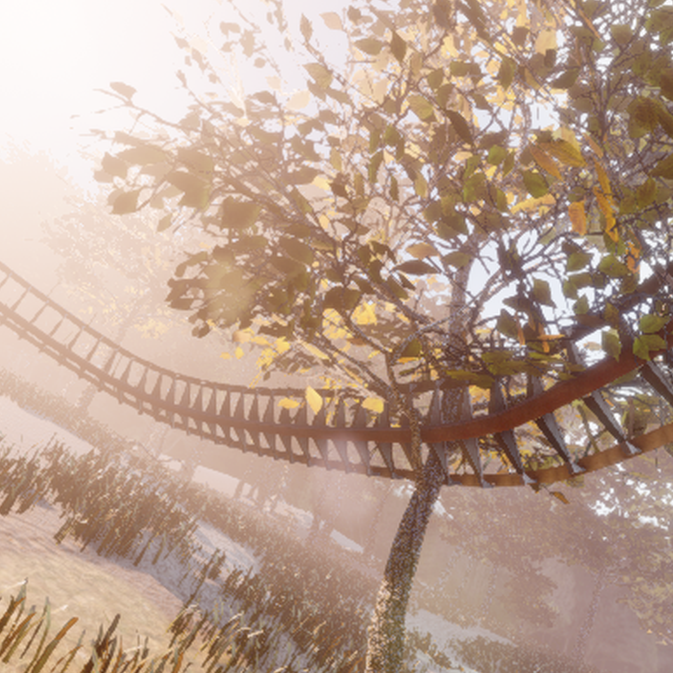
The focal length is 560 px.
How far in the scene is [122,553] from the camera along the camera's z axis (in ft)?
50.3

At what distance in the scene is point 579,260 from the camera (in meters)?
7.65

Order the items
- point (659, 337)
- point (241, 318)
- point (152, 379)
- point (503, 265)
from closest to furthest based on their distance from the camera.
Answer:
point (503, 265) < point (659, 337) < point (241, 318) < point (152, 379)

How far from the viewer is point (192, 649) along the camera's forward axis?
1195cm

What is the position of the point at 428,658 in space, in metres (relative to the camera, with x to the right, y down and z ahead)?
(4.92, 17.89, 30.52)

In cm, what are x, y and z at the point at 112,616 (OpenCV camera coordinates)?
(-474, 591, 1094)

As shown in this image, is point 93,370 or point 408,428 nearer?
point 408,428

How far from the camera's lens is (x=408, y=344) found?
34.1 feet

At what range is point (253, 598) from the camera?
62.5ft

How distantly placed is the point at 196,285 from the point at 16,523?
7.17 meters

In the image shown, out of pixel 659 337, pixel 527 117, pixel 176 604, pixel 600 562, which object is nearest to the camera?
pixel 659 337

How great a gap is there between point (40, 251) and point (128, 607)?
68.4m

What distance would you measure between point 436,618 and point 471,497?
23755 mm

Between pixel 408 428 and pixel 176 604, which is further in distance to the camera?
pixel 176 604

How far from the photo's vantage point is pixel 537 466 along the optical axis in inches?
631

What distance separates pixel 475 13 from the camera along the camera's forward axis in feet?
28.4

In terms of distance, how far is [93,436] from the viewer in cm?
3449

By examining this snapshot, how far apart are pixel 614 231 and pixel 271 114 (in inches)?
342

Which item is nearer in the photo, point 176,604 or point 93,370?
point 176,604

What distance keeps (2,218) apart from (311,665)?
2989 inches

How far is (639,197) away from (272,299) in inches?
202

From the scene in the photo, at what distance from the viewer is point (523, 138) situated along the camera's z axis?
50.7ft

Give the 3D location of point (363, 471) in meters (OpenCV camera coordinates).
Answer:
(0.65, 3.68, 14.96)
